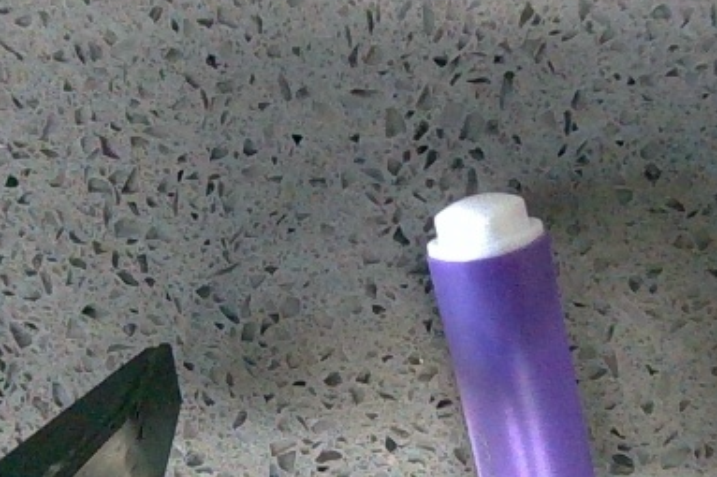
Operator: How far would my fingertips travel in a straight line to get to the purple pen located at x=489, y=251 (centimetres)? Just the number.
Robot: 2
